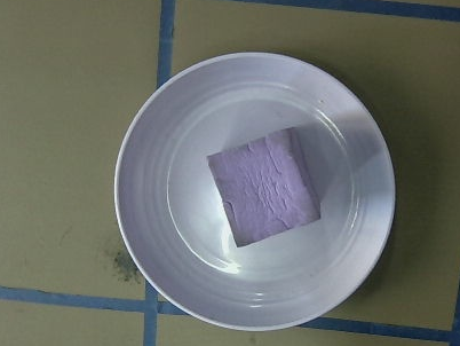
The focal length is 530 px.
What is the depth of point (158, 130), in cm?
37.8
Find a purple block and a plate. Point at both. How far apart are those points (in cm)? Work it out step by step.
Purple block: at (261, 177), depth ≈ 33.7 cm
Plate: at (284, 280), depth ≈ 40.4 cm
Gap across the image ≈ 7.7 cm
Depth gap = 40.4 - 33.7 = 6.7 cm
Straight-line distance = √(gap across the image² + depth gap²) = √(7.7² + 6.7²) = 10.2 cm
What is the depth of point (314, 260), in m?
0.402
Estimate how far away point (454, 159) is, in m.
0.391
